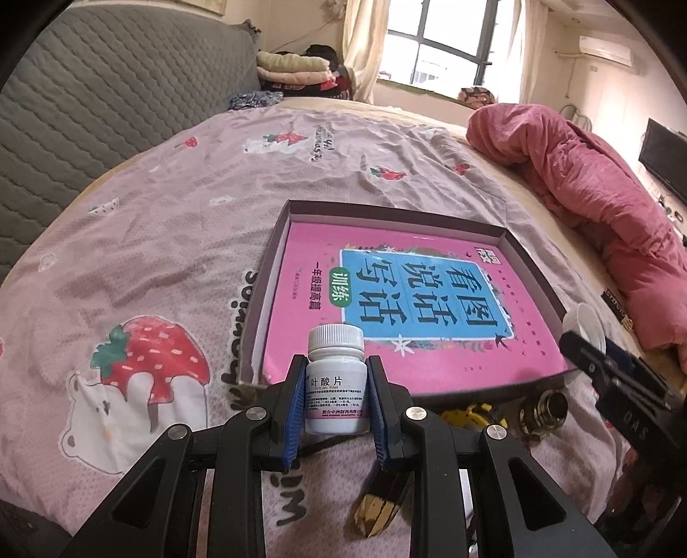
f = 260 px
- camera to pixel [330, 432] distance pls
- Roughly 89 millimetres.
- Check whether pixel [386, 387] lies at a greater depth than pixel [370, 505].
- No.
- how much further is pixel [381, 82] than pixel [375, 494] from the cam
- Roughly 1935 millimetres.
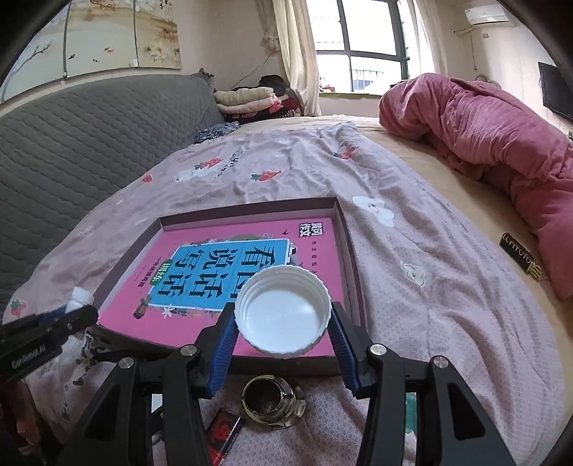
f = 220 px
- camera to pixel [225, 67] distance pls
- Roughly 1889 millimetres.
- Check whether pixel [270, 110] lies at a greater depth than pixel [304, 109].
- No.
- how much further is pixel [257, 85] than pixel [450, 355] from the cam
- Roughly 1982 millimetres.
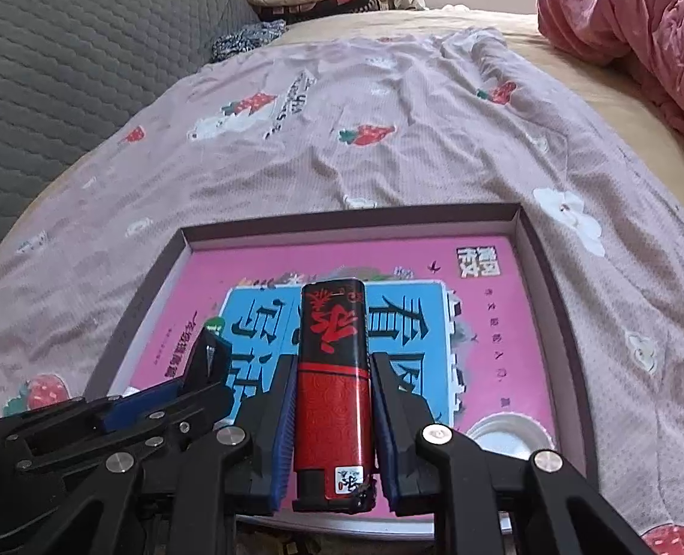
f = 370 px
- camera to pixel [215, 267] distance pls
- Roughly 310 millimetres.
